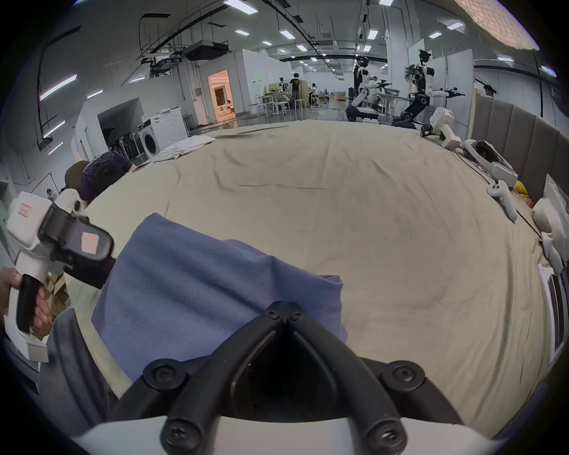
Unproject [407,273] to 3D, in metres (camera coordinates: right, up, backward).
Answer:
(0.122, -0.046, -0.140)

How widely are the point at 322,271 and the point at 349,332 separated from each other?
63 mm

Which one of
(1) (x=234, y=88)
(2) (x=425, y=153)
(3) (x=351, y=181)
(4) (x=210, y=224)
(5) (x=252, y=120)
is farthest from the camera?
(1) (x=234, y=88)

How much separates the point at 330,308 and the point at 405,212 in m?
0.186

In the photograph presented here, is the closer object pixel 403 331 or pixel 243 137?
pixel 403 331

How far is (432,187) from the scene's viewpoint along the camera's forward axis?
24.6cm

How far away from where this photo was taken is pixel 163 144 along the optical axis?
6.237 ft

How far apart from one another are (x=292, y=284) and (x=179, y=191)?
34.3 centimetres

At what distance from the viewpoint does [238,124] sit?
14.529ft

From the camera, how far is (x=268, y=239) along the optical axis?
196mm

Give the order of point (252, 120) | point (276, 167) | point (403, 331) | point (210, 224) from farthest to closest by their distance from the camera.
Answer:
1. point (252, 120)
2. point (276, 167)
3. point (210, 224)
4. point (403, 331)

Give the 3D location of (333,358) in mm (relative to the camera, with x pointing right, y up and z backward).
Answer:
(19, -51, -53)

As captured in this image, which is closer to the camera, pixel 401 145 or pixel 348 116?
pixel 401 145

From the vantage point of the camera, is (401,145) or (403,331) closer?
(403,331)

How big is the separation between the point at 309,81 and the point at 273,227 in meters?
6.794

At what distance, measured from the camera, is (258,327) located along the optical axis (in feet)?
0.244

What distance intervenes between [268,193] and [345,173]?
0.490ft

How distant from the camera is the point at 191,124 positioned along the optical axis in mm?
5746

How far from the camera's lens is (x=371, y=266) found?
0.504 ft

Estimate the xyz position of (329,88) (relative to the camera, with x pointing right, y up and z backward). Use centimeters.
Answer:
(154.8, 487.3, -464.8)

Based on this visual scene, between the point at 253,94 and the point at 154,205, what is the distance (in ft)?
23.379

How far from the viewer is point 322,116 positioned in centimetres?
378.9

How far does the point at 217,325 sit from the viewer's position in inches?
4.25
